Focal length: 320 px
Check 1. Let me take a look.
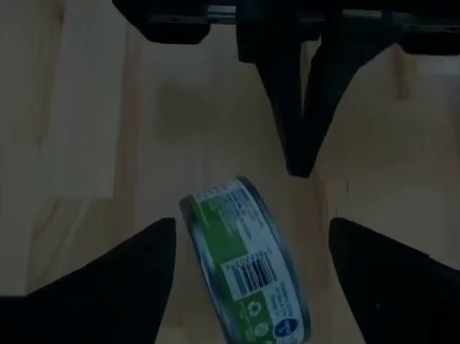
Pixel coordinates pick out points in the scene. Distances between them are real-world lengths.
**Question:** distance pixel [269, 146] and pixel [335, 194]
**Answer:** 6 cm

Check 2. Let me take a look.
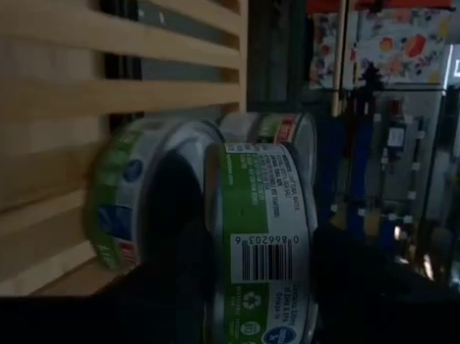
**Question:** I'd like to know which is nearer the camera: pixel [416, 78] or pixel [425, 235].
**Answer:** Pixel [416, 78]

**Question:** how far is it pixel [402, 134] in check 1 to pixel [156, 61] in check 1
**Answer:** 19 cm

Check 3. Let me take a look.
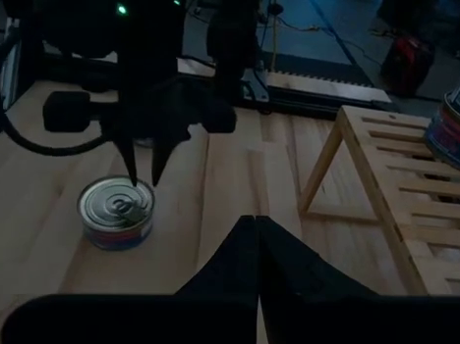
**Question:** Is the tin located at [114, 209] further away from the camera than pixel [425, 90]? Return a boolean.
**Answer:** False

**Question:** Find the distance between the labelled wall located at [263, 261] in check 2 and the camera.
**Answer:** 9 cm

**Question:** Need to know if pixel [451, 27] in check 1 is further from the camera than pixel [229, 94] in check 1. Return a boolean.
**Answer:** False

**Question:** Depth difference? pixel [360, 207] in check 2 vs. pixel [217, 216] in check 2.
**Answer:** 412 cm

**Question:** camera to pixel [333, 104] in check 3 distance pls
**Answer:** 68 cm

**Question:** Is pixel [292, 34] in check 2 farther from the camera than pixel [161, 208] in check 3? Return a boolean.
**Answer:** True

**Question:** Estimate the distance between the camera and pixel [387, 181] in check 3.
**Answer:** 26 cm

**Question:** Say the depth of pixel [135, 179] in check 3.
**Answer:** 36 cm

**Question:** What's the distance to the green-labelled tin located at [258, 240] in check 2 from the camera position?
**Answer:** 9 cm

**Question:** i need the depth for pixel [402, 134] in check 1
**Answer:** 24 cm

